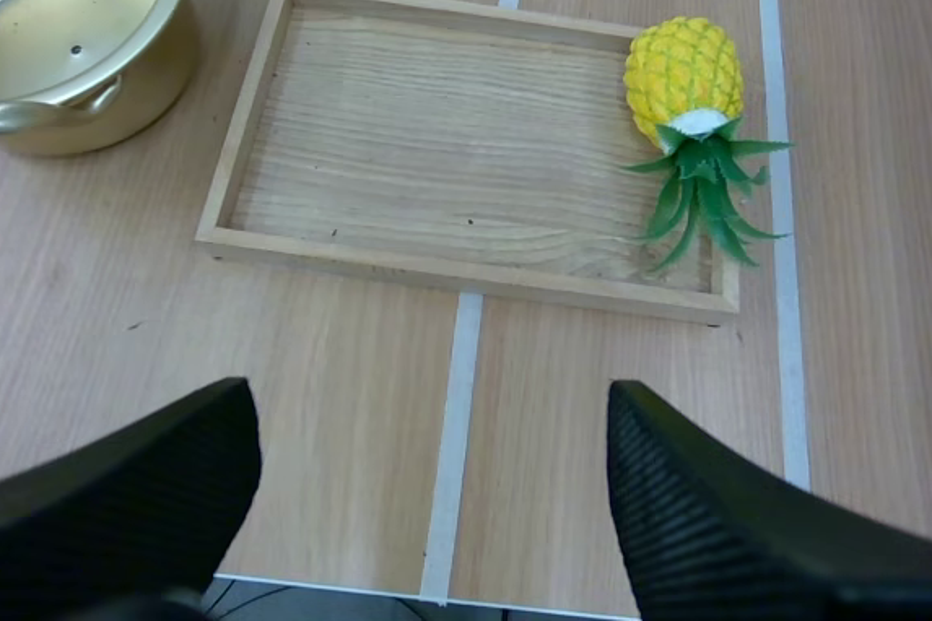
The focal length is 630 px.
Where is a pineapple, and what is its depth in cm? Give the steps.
Position in the image: (682, 77)
Edge pixels: (701, 18), (714, 241)
Size in the image = sqrt((714 - 701)^2 + (241 - 18)^2) = 223 px
Real size: about 11.0 cm
Depth = focal length * real size / size in the image = 630 * 11.0 / 223 = 31.1 cm
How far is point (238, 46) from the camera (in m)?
0.360
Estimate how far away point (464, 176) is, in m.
0.333
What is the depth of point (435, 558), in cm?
27.8
